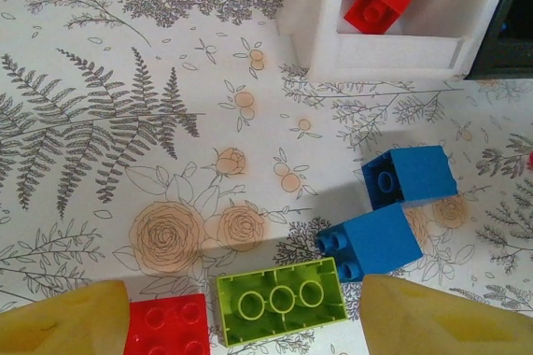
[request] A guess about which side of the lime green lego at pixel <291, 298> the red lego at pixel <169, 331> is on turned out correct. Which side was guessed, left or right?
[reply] left
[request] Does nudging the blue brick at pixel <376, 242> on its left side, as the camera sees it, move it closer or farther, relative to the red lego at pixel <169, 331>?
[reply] farther
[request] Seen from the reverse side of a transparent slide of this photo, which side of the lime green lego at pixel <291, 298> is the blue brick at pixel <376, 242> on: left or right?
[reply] left
